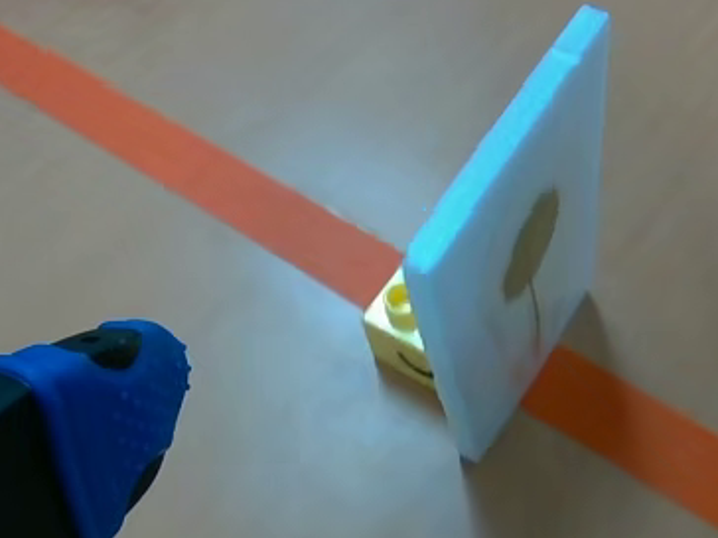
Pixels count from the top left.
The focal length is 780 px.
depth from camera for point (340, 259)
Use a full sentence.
Along the camera's viewing axis, point (340, 259) is 20.5 cm out.

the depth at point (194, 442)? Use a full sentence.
The z-distance from the camera to point (194, 442) is 18.5 cm.

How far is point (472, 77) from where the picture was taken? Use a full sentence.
Looking through the camera, point (472, 77) is about 23.0 cm away.

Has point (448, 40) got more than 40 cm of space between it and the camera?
No

